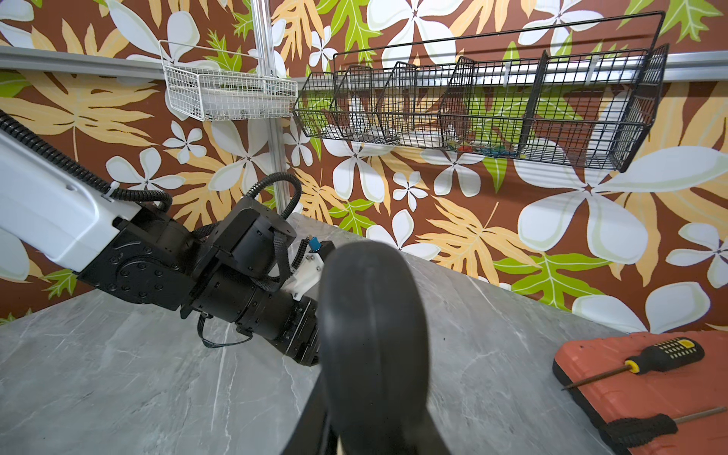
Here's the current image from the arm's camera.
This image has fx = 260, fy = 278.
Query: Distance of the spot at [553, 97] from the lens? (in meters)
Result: approx. 0.423 meters
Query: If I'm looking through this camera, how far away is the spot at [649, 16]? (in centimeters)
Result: approx. 34.3 centimeters
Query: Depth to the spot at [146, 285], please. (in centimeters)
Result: approx. 23.2 centimeters
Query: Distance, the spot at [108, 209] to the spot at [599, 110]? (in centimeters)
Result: approx. 63.2 centimeters
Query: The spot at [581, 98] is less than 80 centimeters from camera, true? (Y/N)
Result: Y
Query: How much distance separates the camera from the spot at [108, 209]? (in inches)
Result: approx. 8.3 inches
